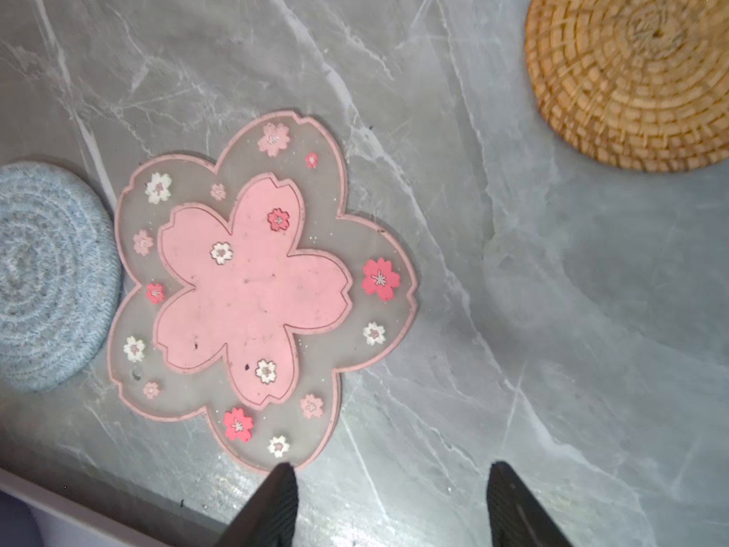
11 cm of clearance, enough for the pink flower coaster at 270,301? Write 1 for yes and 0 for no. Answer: 0
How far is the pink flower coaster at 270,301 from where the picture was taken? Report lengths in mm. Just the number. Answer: 168
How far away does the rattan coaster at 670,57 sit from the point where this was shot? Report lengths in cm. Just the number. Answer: 14.3
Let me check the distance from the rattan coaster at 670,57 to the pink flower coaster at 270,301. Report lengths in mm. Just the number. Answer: 193
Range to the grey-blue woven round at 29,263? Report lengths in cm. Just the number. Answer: 18.3
